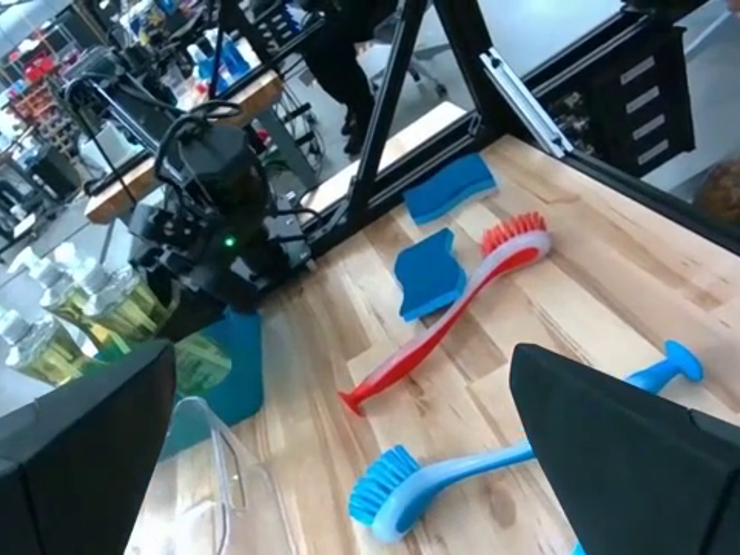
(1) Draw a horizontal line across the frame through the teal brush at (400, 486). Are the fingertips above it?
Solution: Yes.
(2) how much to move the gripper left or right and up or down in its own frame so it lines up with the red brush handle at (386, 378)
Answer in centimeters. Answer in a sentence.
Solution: Move 6.1 cm right and 19.1 cm down.
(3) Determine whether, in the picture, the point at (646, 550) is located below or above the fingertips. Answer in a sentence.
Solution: The point at (646, 550) appears below the fingertips in the picture.
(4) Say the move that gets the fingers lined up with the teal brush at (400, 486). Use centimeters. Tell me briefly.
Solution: Just 5.7 cm right and 21.6 cm down.
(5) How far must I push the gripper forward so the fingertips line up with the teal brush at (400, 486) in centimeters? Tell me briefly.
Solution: The teal brush at (400, 486): 20.3 cm.
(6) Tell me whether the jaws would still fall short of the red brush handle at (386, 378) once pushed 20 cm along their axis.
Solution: Yes.
